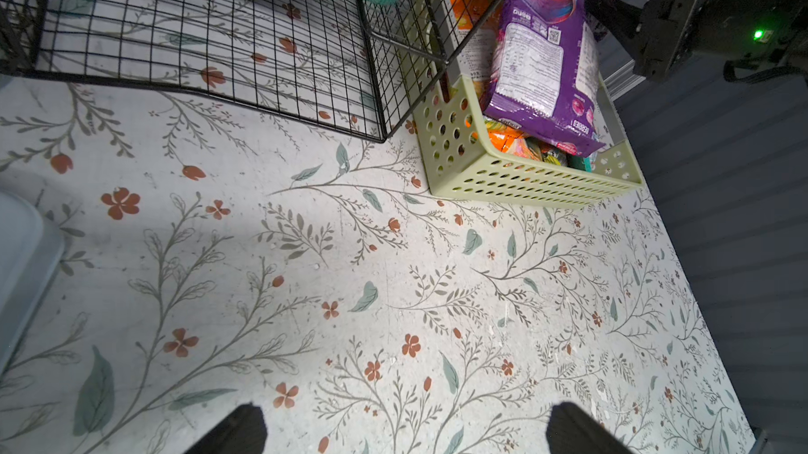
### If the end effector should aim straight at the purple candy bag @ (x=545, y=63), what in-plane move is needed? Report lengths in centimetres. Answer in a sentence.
In the wrist camera view, aligning the jaws with the purple candy bag @ (x=545, y=63) takes a move of 13.1cm right and 10.5cm up.

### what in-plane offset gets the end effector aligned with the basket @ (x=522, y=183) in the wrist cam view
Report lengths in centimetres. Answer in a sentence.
Aiming the tool tip at the basket @ (x=522, y=183) without moving forward requires 11.8cm right and 0.7cm up.

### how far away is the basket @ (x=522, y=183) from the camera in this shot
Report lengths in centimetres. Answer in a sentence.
The z-distance from the camera to the basket @ (x=522, y=183) is 29.4cm.

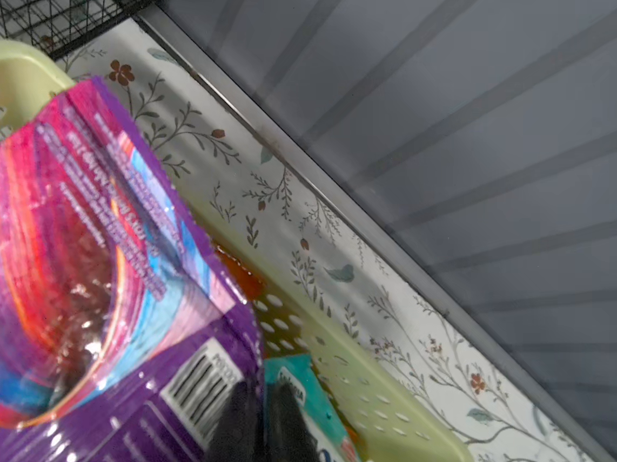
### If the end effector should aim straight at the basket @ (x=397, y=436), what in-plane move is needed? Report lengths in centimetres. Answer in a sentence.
In the wrist camera view, aligning the jaws with the basket @ (x=397, y=436) takes a move of 7.8cm right and 13.2cm down.

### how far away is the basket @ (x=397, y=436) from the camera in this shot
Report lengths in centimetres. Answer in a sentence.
The z-distance from the camera to the basket @ (x=397, y=436) is 21.8cm.

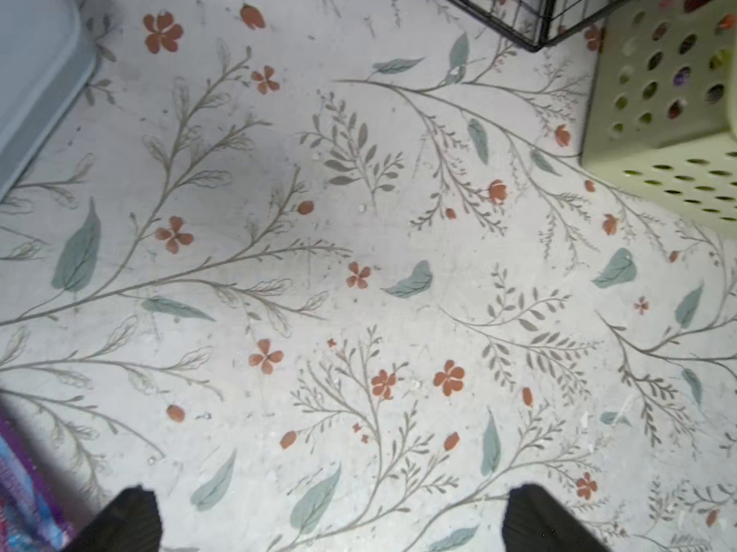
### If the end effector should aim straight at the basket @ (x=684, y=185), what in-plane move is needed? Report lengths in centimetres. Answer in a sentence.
In the wrist camera view, aligning the jaws with the basket @ (x=684, y=185) takes a move of 18.2cm right and 1.8cm up.

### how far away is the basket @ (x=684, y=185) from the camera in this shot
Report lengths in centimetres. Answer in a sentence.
The z-distance from the camera to the basket @ (x=684, y=185) is 22.3cm.

